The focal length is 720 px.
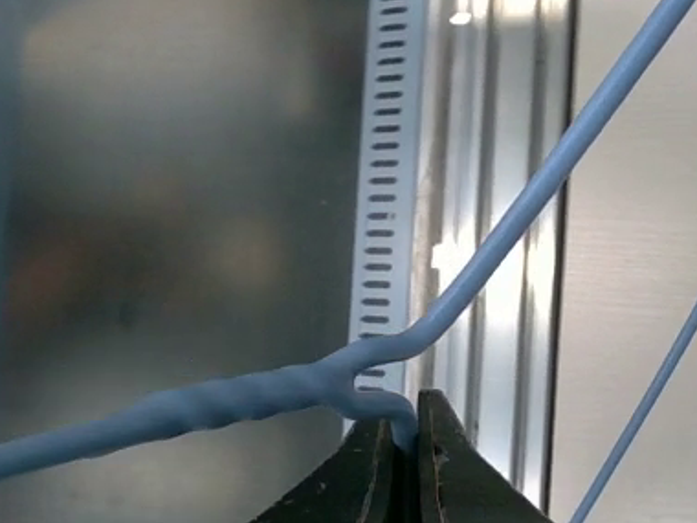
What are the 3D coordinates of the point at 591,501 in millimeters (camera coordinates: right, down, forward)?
(136, 134, 382)

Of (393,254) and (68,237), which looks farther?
(68,237)

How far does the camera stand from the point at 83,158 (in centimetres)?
57.2

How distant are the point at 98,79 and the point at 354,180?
0.775 feet

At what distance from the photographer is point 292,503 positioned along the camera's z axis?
89 mm

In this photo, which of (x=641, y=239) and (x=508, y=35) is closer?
(x=641, y=239)

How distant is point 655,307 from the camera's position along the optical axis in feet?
1.243

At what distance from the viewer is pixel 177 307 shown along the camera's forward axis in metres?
0.519

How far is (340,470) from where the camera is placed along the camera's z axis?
9.8 centimetres

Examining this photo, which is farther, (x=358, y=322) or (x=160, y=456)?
(x=160, y=456)

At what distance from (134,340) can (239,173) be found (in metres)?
0.143

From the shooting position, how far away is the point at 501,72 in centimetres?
43.1

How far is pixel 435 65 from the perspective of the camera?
44.9cm

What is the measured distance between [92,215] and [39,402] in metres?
0.149

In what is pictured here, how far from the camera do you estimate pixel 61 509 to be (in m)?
0.547

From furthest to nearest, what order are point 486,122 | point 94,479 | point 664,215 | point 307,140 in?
point 94,479
point 307,140
point 486,122
point 664,215

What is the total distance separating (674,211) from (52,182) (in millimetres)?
455

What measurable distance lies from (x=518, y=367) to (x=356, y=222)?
0.452ft

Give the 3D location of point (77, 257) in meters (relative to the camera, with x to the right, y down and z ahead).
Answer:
(-0.202, -0.002, 0.565)

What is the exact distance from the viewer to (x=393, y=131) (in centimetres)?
45.8

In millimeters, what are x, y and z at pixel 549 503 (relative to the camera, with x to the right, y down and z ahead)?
(115, 139, 394)

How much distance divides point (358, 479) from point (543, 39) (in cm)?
38.2

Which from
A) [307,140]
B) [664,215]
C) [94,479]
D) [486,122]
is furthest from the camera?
[94,479]
